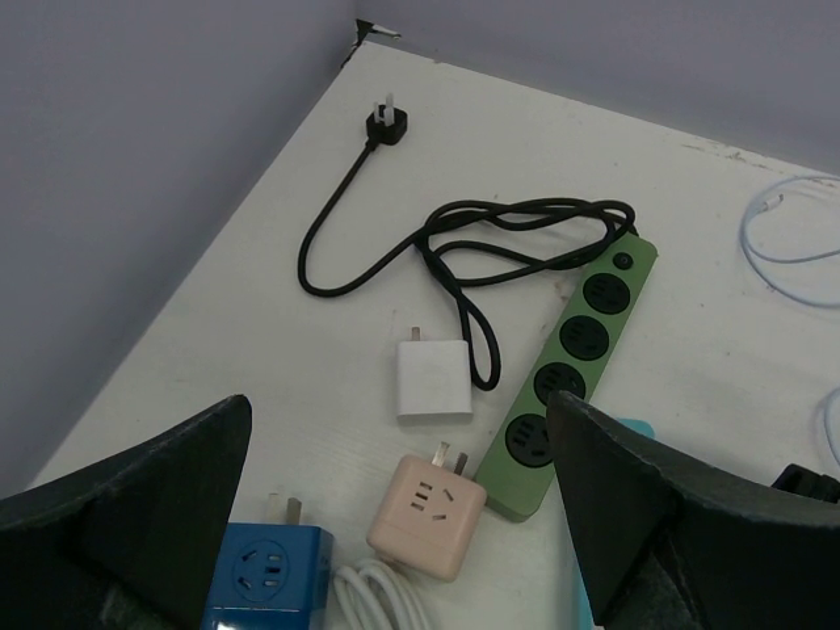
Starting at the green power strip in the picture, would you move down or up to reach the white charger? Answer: Up
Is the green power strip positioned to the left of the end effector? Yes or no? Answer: No
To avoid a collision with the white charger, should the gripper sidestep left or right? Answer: Left
